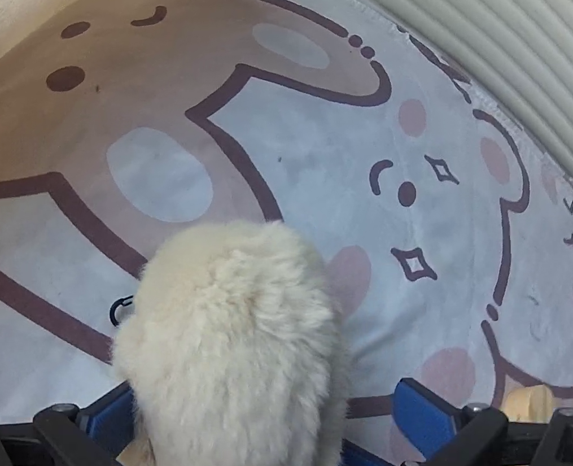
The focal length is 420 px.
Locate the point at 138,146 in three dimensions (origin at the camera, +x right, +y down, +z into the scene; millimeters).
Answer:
(-81, -50, 221)

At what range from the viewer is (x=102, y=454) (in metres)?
0.07

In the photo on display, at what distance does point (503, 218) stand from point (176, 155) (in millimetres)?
280

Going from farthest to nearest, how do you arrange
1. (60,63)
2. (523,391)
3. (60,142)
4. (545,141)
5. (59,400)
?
(545,141) → (523,391) → (60,63) → (60,142) → (59,400)

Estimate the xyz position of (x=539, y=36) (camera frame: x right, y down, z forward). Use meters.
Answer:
(0.252, -0.205, 0.334)

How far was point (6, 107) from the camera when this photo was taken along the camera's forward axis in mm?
202

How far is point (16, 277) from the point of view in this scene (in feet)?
0.55

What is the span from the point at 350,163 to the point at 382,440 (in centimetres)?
17.5

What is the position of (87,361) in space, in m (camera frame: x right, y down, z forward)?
(-0.089, 0.055, 0.166)

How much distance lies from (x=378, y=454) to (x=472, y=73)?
1.271 ft

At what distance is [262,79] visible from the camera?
28.1 centimetres

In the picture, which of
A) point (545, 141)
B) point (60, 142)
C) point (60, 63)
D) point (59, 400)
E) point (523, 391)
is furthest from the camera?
point (545, 141)

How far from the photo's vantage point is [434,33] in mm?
385

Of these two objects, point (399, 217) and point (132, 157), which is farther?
point (399, 217)

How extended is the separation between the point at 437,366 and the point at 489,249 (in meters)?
0.12

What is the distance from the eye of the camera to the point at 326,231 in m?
0.25

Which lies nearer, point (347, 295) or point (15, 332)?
point (15, 332)

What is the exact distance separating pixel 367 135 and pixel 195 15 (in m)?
0.16

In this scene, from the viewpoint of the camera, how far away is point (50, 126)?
0.21m

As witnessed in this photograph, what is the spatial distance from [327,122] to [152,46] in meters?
0.13

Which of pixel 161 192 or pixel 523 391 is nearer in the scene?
pixel 161 192

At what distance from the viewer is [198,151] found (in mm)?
234

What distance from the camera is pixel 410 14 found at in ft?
1.24
